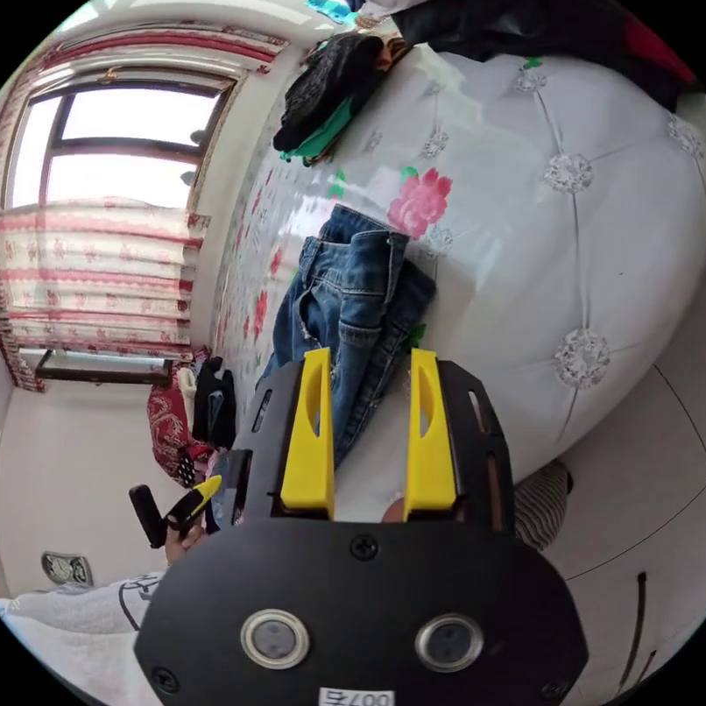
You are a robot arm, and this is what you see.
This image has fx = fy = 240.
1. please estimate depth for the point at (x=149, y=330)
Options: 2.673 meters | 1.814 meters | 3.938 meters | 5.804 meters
1.814 meters
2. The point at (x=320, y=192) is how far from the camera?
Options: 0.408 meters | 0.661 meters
0.408 meters
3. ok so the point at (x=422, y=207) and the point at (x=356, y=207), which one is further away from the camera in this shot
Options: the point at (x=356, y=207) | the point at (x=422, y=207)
the point at (x=356, y=207)
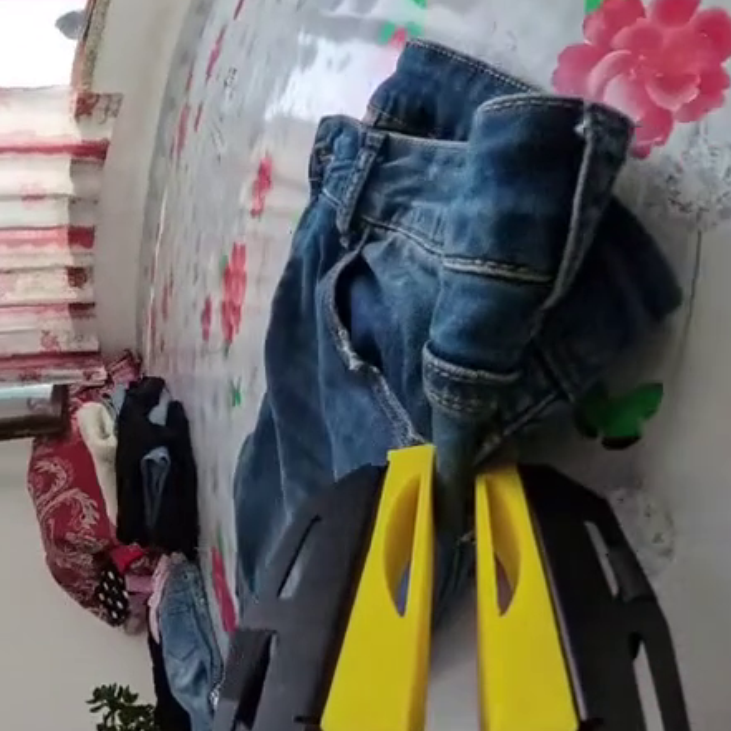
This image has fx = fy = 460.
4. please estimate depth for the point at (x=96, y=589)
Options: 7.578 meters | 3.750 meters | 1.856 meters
1.856 meters
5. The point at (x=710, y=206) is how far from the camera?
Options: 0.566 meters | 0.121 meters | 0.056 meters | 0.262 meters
0.121 meters
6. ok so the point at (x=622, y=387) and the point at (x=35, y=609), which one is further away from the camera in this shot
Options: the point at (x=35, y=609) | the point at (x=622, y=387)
the point at (x=35, y=609)
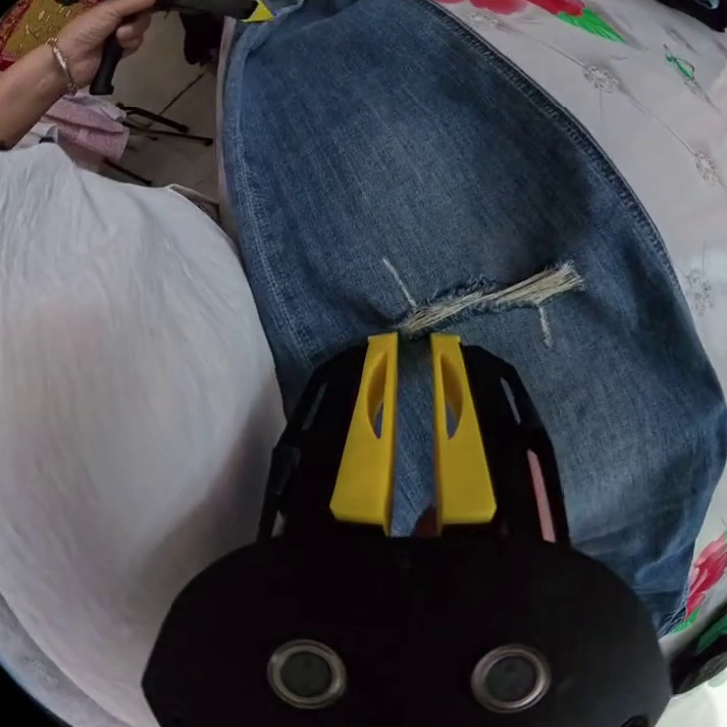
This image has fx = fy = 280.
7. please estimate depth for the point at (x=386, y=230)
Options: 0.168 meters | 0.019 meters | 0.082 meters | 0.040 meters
0.168 meters
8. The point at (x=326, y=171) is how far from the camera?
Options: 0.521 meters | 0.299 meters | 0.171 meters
0.171 meters
